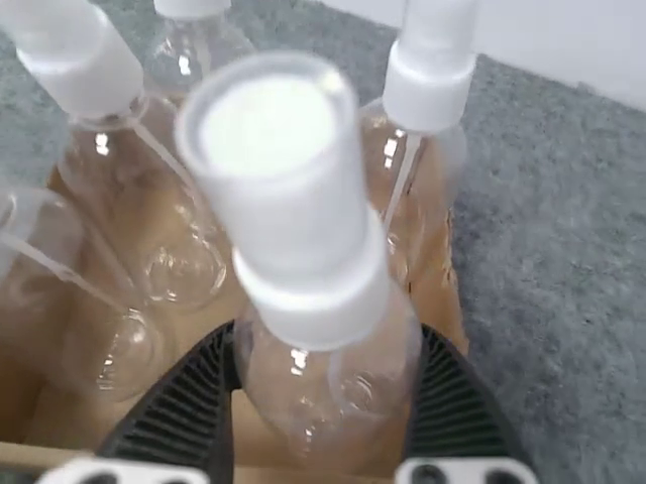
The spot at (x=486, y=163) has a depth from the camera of 26 centimeters.
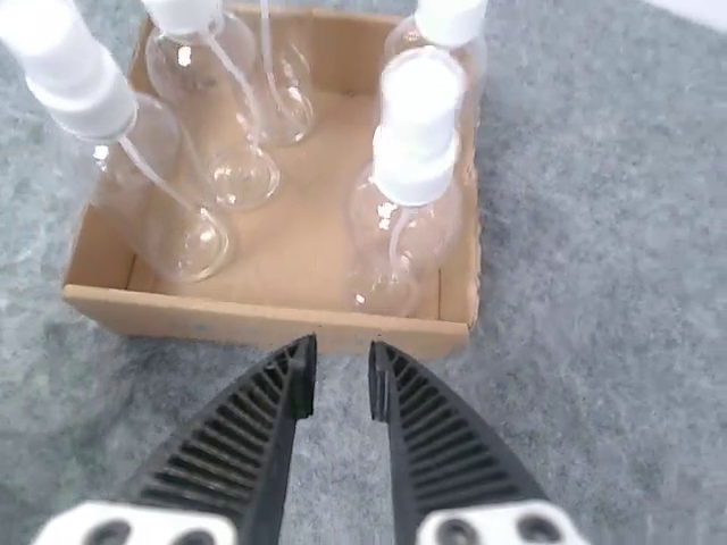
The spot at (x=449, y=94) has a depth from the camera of 12 centimeters.
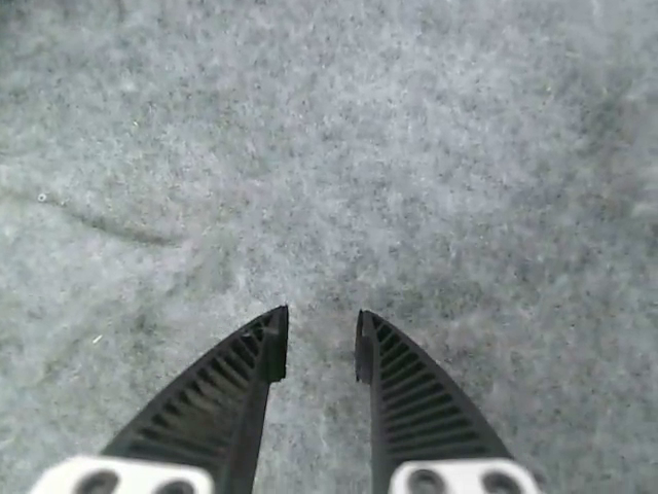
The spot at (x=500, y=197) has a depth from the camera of 15 centimeters.
